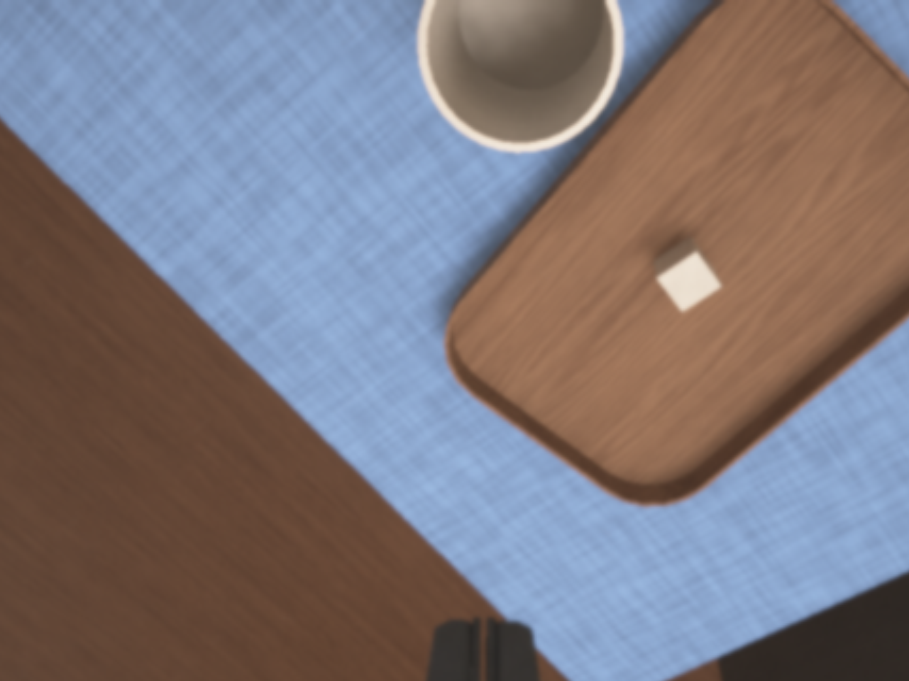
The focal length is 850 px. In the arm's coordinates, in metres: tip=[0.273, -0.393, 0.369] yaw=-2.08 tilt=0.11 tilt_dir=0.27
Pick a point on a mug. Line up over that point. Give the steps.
Mug: pixel (520, 67)
Going straight down, the gripper lands at: (543, 108)
Error right in the picture ≈ -0.012 m
Error up in the picture ≈ 0.020 m
Picture right, in the arm's axes = (cos(yaw), sin(yaw)) = (cos(-2.08), sin(-2.08)) = (-0.487, -0.873)
Picture up, in the arm's axes = (-sin(yaw), cos(yaw)) = (0.873, -0.487)
Move = error right * picture right + error up * picture up = -0.012 * (-0.487, -0.873) + 0.020 * (0.873, -0.487) = (0.023, 0.001) m
Target = tip + move = (0.273, -0.393) + (0.023, 0.001) = (0.296, -0.392) m
Distance to move = sqrt(0.023^2 + 0.001^2) = 0.023 m
Already lined up (within 0.02 m)? 0.023 >= 0.02, so no
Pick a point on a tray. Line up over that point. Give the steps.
Tray: pixel (775, 213)
Going straight down, the gripper lands at: (543, 108)
Error right in the picture ≈ 0.121 m
Error up in the picture ≈ -0.046 m
Picture right, in the arm's axes = (cos(yaw), sin(yaw)) = (cos(-2.08), sin(-2.08)) = (-0.487, -0.873)
Picture up, in the arm's axes = (-sin(yaw), cos(yaw)) = (0.873, -0.487)
Move = error right * picture right + error up * picture up = 0.121 * (-0.487, -0.873) + (-0.046) * (0.873, -0.487) = (-0.099, -0.083) m
Target = tip + move = (0.273, -0.393) + (-0.099, -0.083) = (0.174, -0.476) m
Distance to move = sqrt((-0.099)^2 + (-0.083)^2) = 0.129 m
Already lined up (within 0.02 m)? 0.129 >= 0.02, so no
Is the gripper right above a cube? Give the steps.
Cube: pixel (686, 273)
Going straight down, the gripper lands at: (543, 108)
Error right in the picture ≈ 0.076 m
Error up in the picture ≈ -0.072 m
Picture right, in the arm's axes = (cos(yaw), sin(yaw)) = (cos(-2.08), sin(-2.08)) = (-0.487, -0.873)
Picture up, in the arm's axes = (-sin(yaw), cos(yaw)) = (0.873, -0.487)
Move = error right * picture right + error up * picture up = 0.076 * (-0.487, -0.873) + (-0.072) * (0.873, -0.487) = (-0.100, -0.031) m
Target = tip + move = (0.273, -0.393) + (-0.100, -0.031) = (0.173, -0.424) m
Distance to move = sqrt((-0.100)^2 + (-0.031)^2) = 0.105 m
Lined up (within 0.02 m)? 0.105 >= 0.02, so no
